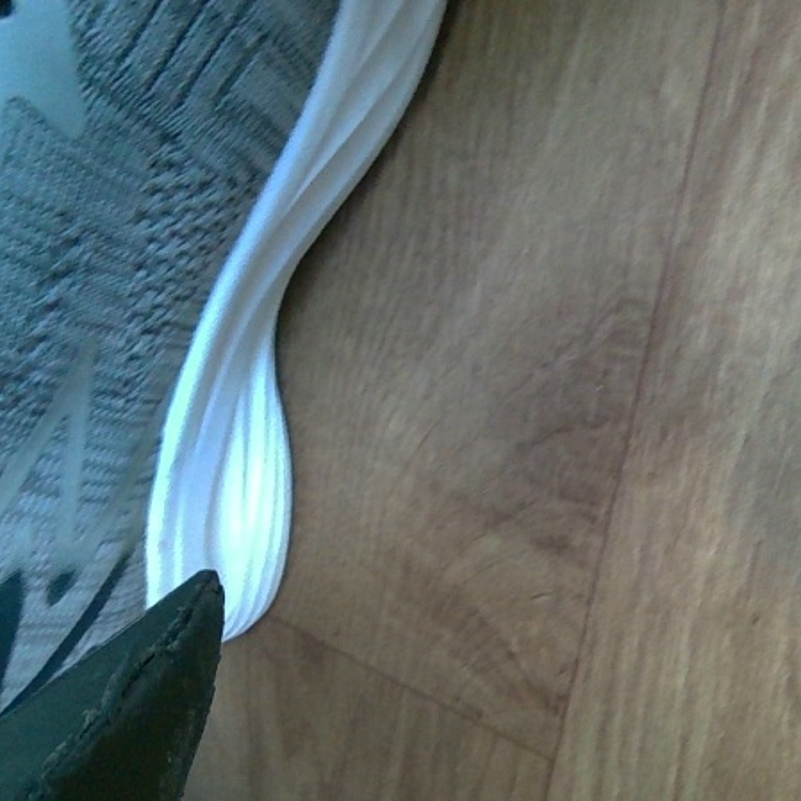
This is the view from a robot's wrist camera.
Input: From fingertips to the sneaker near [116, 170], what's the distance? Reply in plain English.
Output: My estimate: 8.7 centimetres.
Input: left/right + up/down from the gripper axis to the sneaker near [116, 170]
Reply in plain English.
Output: You'd move 6.0 centimetres left and 5.1 centimetres up.
